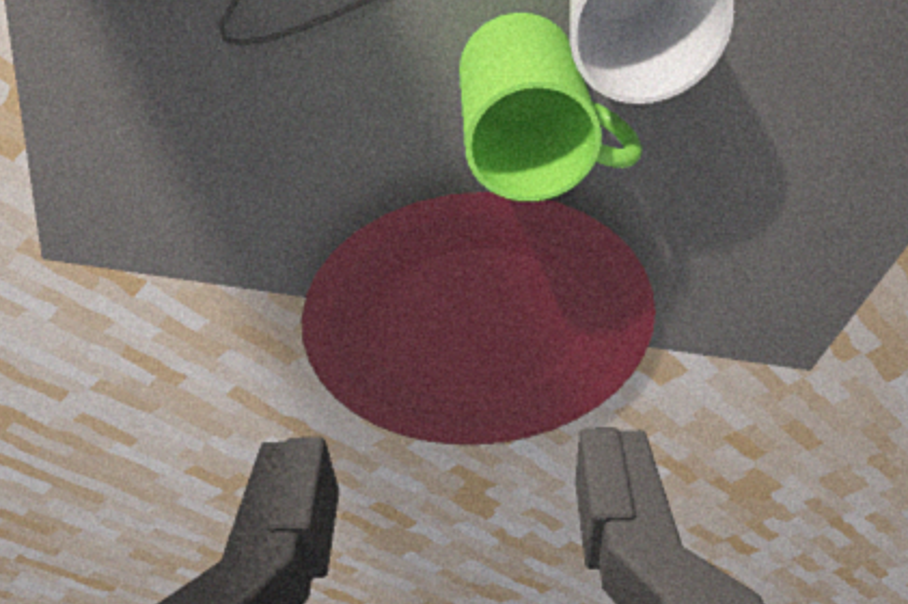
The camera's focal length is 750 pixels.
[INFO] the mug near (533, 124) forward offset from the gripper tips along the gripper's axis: 317 millimetres
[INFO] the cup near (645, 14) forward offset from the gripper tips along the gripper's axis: 324 millimetres
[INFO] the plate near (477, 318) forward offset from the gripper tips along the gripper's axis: 319 millimetres
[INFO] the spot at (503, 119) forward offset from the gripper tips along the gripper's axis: 324 millimetres
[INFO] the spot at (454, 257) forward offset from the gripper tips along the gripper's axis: 320 millimetres
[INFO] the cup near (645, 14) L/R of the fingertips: Right
